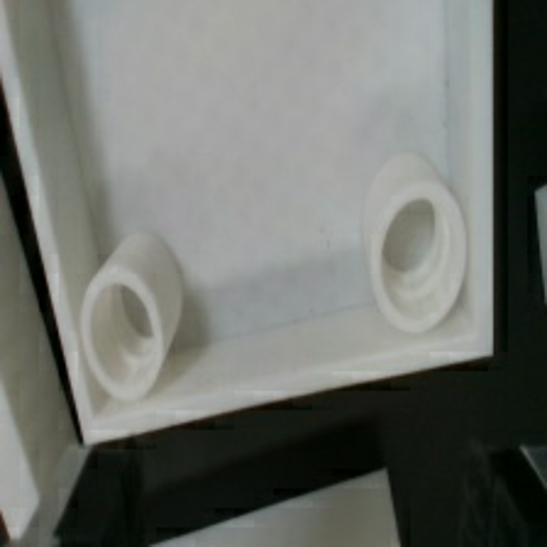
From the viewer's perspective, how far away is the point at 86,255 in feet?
0.512

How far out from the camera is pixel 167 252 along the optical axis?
0.163m

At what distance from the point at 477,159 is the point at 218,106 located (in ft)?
0.311

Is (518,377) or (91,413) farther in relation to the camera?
(518,377)

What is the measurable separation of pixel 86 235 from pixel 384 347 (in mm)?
121

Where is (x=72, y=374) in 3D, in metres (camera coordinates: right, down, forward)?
(-0.078, 0.023, 0.148)

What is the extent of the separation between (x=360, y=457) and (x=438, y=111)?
96 mm

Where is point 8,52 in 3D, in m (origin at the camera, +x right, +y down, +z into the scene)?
(-0.089, -0.041, 0.128)

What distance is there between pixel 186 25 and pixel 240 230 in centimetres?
5.0

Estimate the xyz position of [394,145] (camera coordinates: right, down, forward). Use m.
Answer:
(0.047, -0.028, 0.155)

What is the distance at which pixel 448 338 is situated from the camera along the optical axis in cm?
13.7

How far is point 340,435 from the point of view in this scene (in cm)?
18.5

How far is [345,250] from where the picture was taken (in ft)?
0.528

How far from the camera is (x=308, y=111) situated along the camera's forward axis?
0.506 ft

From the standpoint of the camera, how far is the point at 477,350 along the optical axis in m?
0.136

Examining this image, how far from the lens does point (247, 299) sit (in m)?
0.167

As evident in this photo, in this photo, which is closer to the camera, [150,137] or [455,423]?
[150,137]

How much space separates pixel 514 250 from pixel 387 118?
2.58 inches

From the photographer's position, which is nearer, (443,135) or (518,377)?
(443,135)

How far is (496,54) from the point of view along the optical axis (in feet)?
0.494

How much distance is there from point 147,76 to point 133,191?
27 millimetres
